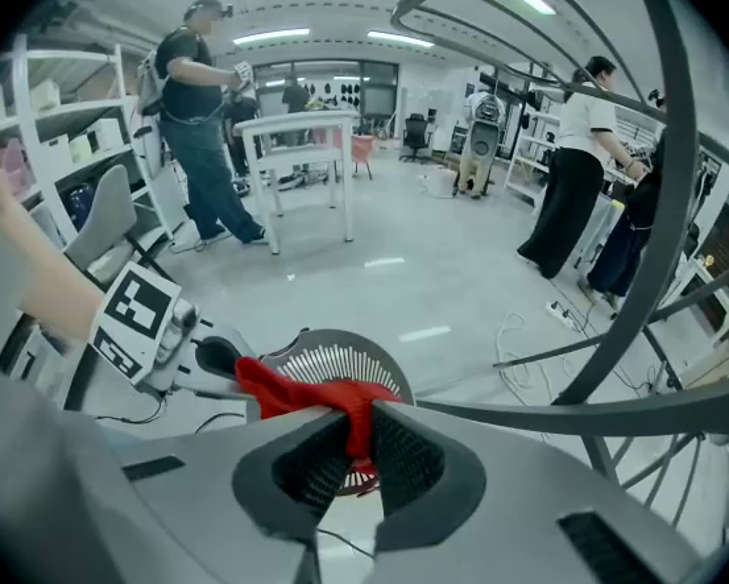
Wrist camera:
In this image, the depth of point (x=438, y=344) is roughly 78 cm.
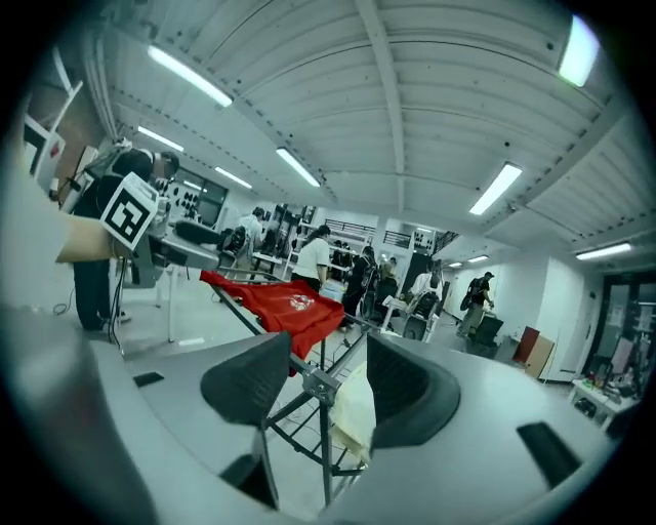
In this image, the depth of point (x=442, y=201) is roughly 267 cm.
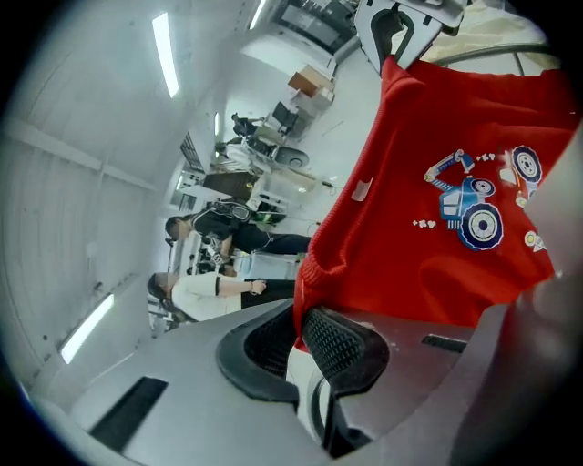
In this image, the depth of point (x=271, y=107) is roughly 326 cm.
